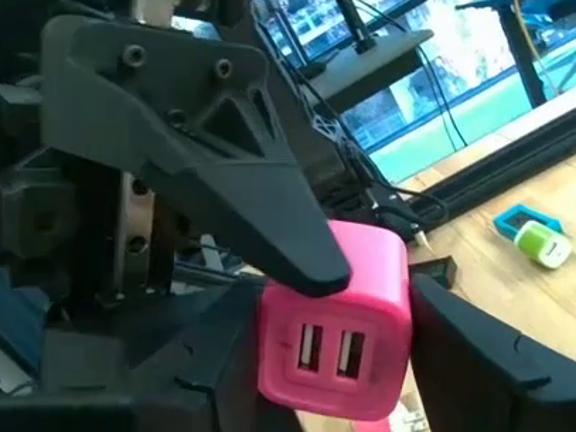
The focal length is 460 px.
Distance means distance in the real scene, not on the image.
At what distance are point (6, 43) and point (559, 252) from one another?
1.330 ft

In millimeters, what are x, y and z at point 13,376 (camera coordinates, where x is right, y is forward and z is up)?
(-1498, 2508, -873)

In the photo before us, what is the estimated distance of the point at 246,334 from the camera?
81 mm

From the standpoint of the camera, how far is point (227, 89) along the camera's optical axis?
0.122 metres

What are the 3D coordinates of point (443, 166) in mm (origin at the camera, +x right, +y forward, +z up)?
(223, 653, 71)

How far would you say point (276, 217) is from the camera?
0.273ft

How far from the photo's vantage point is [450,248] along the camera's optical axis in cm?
49.0

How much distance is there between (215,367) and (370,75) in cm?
92.7

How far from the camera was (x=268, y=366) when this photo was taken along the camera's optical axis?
9.1 centimetres

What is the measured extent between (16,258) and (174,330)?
5.0 centimetres

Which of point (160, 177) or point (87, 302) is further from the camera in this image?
point (87, 302)

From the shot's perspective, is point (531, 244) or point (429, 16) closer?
point (531, 244)

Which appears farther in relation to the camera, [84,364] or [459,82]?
[459,82]

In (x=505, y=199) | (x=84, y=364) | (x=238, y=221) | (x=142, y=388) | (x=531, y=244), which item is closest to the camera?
(x=142, y=388)

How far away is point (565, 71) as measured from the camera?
272.4 cm

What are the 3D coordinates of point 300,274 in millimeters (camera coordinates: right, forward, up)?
(2, 77, -10)

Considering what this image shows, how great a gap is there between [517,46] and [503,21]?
14.2 cm

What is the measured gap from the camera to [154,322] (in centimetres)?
12.6

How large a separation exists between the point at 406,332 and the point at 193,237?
8.5 cm

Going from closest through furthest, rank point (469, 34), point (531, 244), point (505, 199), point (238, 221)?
point (238, 221), point (531, 244), point (505, 199), point (469, 34)

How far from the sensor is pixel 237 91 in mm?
122

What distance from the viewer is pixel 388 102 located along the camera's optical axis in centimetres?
330.5

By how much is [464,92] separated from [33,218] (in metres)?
3.500
